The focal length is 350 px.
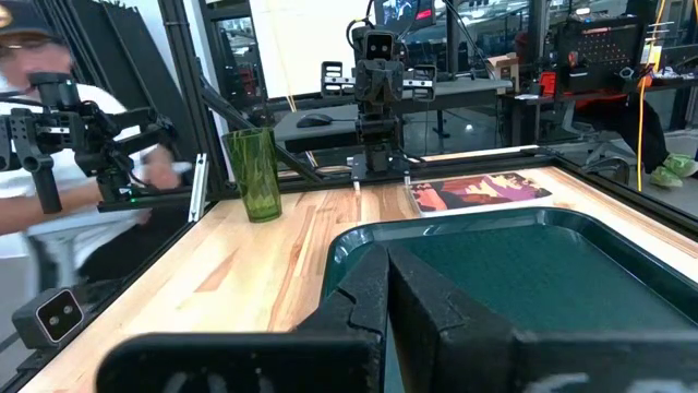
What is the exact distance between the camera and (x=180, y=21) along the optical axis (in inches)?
25.44

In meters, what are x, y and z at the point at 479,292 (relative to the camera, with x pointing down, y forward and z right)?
(0.102, 0.382, 0.134)

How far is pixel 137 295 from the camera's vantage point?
1.467 feet

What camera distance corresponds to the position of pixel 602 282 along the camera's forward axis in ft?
1.236

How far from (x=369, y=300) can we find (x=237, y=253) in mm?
496

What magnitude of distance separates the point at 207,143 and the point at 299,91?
7.188 ft

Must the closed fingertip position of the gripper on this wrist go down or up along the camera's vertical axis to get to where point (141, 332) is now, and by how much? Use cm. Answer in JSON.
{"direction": "down", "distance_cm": 12.5}

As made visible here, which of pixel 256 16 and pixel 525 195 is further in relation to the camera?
pixel 256 16

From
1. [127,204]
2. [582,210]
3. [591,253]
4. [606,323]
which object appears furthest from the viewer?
[127,204]

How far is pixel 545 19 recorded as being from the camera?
2.770 m

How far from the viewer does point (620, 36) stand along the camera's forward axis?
1.976 meters

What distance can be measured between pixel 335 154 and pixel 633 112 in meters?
2.151

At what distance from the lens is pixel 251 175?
60.5 centimetres

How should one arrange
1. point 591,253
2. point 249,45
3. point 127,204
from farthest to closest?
1. point 249,45
2. point 127,204
3. point 591,253

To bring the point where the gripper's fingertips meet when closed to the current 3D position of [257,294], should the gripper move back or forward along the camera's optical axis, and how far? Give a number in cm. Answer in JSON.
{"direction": "forward", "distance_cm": 31.4}

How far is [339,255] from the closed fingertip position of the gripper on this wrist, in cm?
36.8

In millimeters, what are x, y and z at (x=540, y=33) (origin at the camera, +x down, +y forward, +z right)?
(-1316, 2808, 1478)

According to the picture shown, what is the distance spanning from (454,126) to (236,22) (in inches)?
88.46

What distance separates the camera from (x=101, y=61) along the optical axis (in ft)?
7.580

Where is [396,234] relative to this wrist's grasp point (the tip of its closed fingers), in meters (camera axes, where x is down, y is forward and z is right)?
(0.034, 0.407, 0.049)

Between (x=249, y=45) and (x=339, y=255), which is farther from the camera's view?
(x=249, y=45)

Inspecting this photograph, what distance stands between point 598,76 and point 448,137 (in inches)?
63.20

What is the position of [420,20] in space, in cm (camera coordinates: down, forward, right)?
(-54.0, 107.2, 19.7)

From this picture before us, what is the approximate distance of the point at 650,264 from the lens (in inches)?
14.59

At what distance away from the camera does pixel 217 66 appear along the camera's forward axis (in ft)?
10.446

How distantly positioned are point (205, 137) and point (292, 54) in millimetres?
2199

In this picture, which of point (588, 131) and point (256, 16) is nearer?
point (256, 16)
